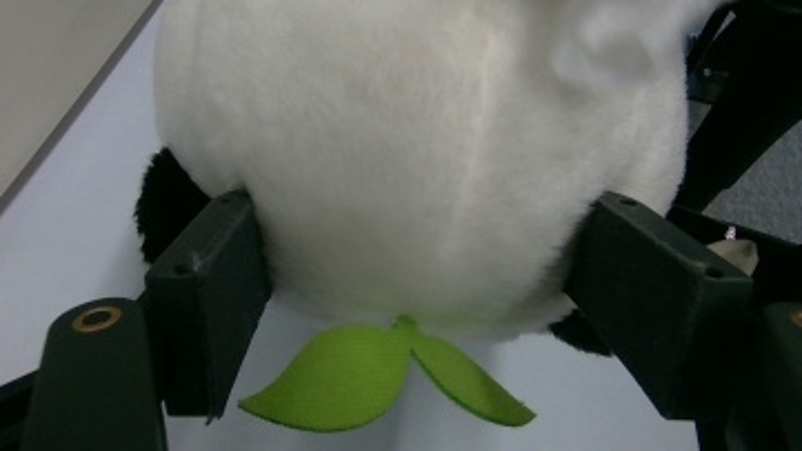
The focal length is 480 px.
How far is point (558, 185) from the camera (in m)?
0.078
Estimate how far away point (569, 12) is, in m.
0.072
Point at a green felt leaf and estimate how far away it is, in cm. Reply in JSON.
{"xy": [334, 392], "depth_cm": 7.6}
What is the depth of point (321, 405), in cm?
7.4
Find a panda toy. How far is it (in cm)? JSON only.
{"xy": [420, 67], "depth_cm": 7.3}
